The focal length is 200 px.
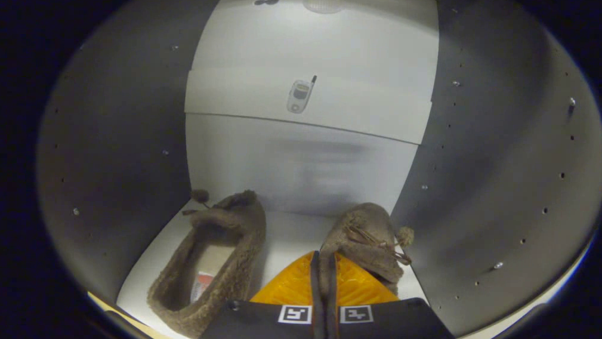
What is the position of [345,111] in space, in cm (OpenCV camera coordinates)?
(5.5, -8.5, 23.6)

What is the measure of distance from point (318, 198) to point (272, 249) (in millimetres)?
111

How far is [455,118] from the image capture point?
162mm

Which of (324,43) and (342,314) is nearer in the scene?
(342,314)

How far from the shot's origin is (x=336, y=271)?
4.16 inches

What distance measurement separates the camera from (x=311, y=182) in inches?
11.04

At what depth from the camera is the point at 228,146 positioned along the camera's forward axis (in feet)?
0.868

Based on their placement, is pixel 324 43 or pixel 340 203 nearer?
pixel 324 43

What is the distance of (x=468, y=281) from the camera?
0.305 feet

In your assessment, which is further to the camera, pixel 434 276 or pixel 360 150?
pixel 360 150

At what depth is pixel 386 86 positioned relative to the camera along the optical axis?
21.7cm

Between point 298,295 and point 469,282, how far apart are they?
0.151 meters

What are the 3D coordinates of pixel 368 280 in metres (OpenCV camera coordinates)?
(0.037, 0.074, 0.092)

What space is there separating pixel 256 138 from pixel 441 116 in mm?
245

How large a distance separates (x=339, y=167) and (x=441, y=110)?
167mm

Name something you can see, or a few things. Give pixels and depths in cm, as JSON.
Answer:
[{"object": "white shoe cabinet", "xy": [309, 173], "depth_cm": 27.4}]

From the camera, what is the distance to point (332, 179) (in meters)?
0.275

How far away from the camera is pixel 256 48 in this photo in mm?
208
